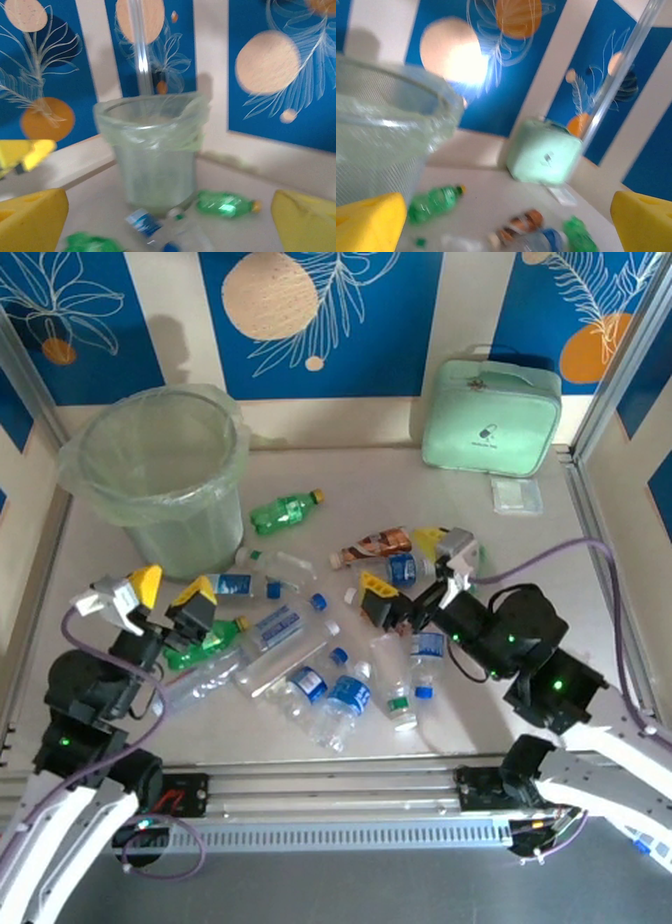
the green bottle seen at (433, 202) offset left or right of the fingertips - 6.1 inches to the left.
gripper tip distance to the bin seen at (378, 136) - 6.1 inches.
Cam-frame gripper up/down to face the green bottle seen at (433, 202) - Down.
